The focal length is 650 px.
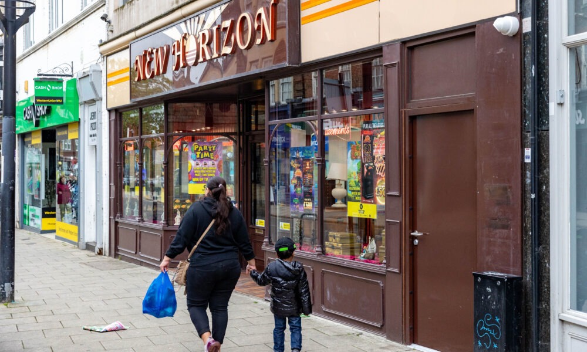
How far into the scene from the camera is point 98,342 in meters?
6.98

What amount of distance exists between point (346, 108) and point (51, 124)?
12.3m

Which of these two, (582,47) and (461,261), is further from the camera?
(461,261)

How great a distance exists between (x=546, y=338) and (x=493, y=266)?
74 cm

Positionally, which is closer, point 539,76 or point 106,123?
point 539,76

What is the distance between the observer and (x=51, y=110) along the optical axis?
57.8ft

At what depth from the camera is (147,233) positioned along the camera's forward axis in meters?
12.9

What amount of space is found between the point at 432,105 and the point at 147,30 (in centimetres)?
746

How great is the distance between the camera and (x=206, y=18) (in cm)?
1025

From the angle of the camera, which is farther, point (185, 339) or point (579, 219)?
point (185, 339)

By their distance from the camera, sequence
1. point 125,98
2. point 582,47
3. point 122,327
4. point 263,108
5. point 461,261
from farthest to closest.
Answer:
point 125,98 > point 263,108 > point 122,327 > point 461,261 > point 582,47

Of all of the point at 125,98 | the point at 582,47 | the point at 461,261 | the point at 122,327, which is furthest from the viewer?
the point at 125,98

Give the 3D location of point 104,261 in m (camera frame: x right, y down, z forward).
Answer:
(-3.96, 1.80, 13.55)

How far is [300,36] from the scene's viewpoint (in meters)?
8.38

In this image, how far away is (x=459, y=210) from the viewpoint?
6316 millimetres

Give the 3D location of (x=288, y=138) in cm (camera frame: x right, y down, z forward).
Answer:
(-7, -53, 902)

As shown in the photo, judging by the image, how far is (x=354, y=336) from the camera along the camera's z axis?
7238mm

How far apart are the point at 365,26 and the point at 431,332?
3.43m

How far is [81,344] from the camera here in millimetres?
6953

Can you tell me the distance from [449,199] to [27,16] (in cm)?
675

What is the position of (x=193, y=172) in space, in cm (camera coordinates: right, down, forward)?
(-190, -7, 1230)

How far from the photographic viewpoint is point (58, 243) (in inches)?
678

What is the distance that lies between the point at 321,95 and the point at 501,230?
3.27m
